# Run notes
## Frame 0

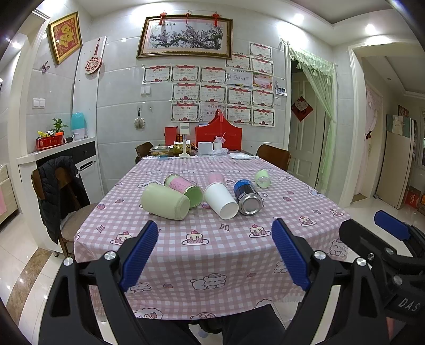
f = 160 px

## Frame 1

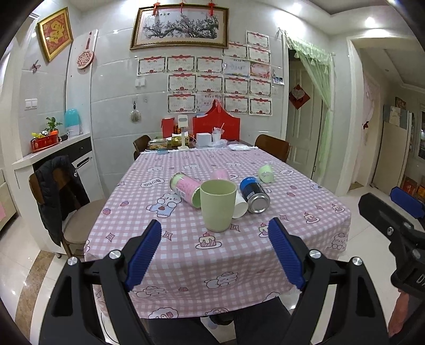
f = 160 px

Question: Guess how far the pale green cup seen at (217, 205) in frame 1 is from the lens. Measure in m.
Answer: From the lens, the pale green cup seen at (217, 205) in frame 1 is about 0.329m away.

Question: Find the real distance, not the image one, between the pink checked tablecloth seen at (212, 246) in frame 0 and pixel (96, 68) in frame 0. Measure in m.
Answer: A straight line from the pink checked tablecloth seen at (212, 246) in frame 0 to pixel (96, 68) in frame 0 would be 1.920m long.

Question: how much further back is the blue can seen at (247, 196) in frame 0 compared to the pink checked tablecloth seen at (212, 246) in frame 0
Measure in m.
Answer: With the pink checked tablecloth seen at (212, 246) in frame 0 set to zero depth, the blue can seen at (247, 196) in frame 0 sits at 0.098m.

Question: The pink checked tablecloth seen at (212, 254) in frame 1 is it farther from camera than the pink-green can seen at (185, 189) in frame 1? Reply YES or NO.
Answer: NO

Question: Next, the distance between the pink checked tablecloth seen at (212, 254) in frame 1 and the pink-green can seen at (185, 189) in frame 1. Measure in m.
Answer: The Euclidean distance from the pink checked tablecloth seen at (212, 254) in frame 1 to the pink-green can seen at (185, 189) in frame 1 measures 0.205m.

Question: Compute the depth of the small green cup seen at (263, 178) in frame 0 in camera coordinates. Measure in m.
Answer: The z-distance from the camera to the small green cup seen at (263, 178) in frame 0 is 0.607m.

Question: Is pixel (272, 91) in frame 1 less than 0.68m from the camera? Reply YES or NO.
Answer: NO

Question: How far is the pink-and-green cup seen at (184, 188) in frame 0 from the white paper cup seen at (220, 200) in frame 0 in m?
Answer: The real-world distance between the pink-and-green cup seen at (184, 188) in frame 0 and the white paper cup seen at (220, 200) in frame 0 is approximately 0.106m.

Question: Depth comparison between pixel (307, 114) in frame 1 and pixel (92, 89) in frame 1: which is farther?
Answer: Depth comparison of pixel (307, 114) in frame 1 and pixel (92, 89) in frame 1: the farther is pixel (307, 114) in frame 1.

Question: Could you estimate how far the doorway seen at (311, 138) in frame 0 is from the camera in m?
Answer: Measured from the camera, the doorway seen at (311, 138) in frame 0 is 2.219m away.

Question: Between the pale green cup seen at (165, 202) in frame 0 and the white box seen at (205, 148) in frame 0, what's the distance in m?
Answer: The real-world distance between the pale green cup seen at (165, 202) in frame 0 and the white box seen at (205, 148) in frame 0 is approximately 0.911m.

